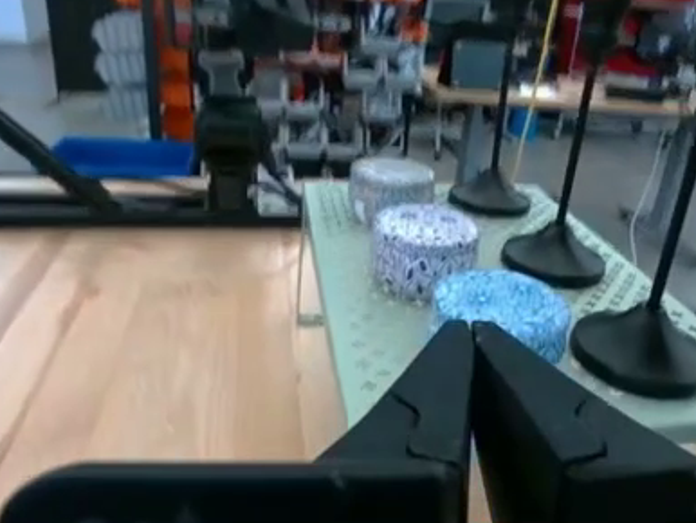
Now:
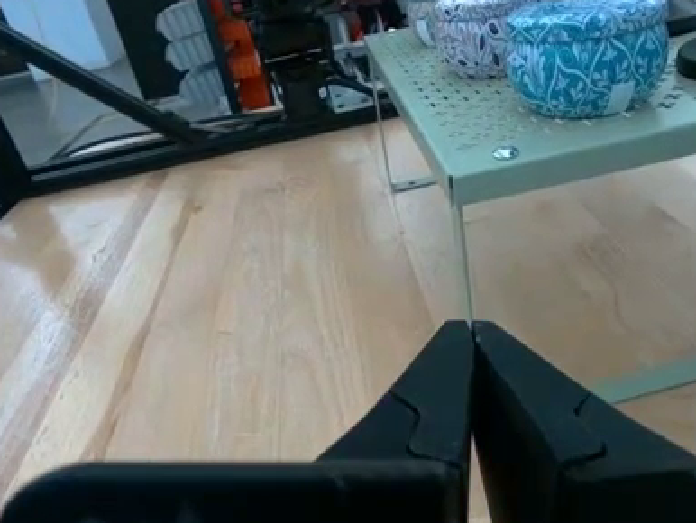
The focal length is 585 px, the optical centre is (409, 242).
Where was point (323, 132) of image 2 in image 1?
[243, 227]
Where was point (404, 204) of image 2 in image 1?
[306, 344]
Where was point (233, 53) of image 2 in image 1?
[167, 78]
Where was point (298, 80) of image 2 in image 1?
[229, 174]
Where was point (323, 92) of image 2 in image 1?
[251, 192]
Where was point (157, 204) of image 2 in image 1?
[50, 276]
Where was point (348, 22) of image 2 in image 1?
[291, 83]
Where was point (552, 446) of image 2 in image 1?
on the gripper
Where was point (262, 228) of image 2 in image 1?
[158, 336]
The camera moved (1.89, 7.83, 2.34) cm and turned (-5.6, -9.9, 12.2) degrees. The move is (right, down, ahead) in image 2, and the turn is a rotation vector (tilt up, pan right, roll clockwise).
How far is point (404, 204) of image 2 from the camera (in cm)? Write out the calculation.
Match in image 1: (306, 344)
Lens distortion: small
Corrected for the turn = (306, 344) rotated by (5.6, 9.9, -12.2) degrees = (425, 294)
Disparity in y = 294 - 204 = 90 px
Pixels from centre = 294 - 242 = 52 px
Depth = (focal length × move down - pixels from centre × move ahead) / disparity = (585 × 7.83 - 52 × 2.34) / 90 = (4580.55 - 121.68) / 90 = 4458.87 / 90 = 49.5 cm
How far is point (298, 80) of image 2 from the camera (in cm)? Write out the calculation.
Match in image 1: (229, 174)
Lens distortion: small
Corrected for the turn = (229, 174) rotated by (5.6, 9.9, -12.2) degrees = (317, 148)
Disparity in y = 148 - 80 = 68 px
Pixels from centre = 148 - 242 = -94 px
Depth = (focal length × move down - pixels from centre × move ahead) / disparity = (585 × 7.83 - (-94) × 2.34) / 68 = (4580.55 - (-219.96)) / 68 = 4800.51 / 68 = 70.6 cm
